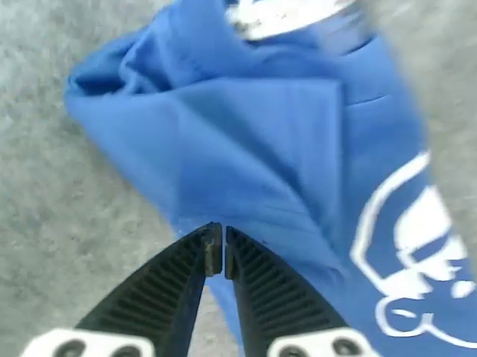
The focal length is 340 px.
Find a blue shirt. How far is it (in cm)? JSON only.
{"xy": [288, 143], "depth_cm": 13.2}
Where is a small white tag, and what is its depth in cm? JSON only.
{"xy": [264, 18], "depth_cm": 12.0}
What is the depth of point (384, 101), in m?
0.13
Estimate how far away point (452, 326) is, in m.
0.18
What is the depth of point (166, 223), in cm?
16.4
